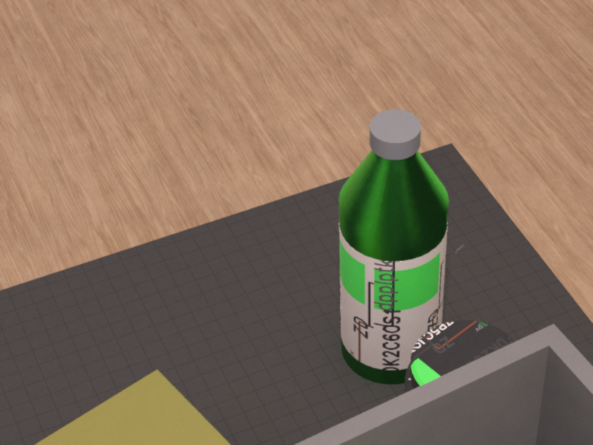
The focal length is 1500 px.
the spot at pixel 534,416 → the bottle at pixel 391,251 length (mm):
176
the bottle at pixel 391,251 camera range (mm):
904
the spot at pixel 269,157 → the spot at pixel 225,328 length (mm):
1495
